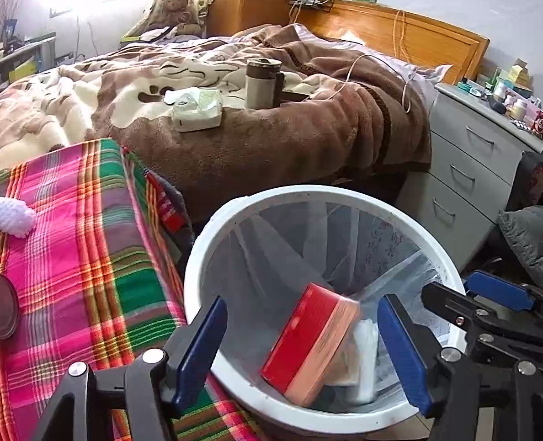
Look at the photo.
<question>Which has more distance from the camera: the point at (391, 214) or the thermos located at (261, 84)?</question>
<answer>The thermos located at (261, 84).</answer>
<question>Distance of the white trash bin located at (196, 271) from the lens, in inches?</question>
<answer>Approximately 8.2 in.</answer>
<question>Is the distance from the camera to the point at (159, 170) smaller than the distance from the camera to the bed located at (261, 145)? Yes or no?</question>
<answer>Yes.</answer>
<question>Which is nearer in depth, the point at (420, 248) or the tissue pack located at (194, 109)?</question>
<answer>The point at (420, 248).</answer>
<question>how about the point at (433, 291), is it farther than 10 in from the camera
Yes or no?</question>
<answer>No.</answer>
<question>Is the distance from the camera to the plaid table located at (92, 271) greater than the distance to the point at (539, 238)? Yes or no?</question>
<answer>No.</answer>
